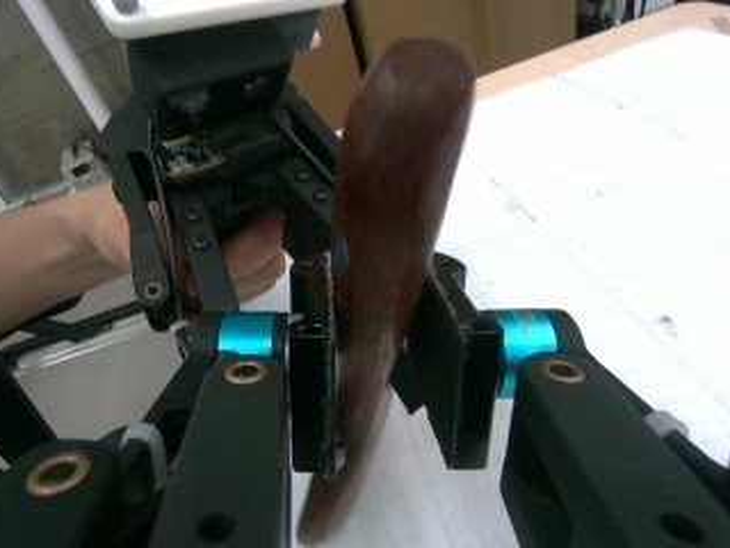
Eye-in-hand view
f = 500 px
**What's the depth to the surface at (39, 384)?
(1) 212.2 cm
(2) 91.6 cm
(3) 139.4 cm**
(3)

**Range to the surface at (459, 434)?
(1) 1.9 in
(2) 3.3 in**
(2)

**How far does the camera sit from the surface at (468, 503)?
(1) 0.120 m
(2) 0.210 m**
(2)

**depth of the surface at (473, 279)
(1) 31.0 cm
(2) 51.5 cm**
(1)

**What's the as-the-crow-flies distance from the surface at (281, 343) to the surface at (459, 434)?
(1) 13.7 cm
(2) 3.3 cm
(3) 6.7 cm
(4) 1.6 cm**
(2)

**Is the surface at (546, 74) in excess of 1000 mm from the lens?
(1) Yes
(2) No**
(2)

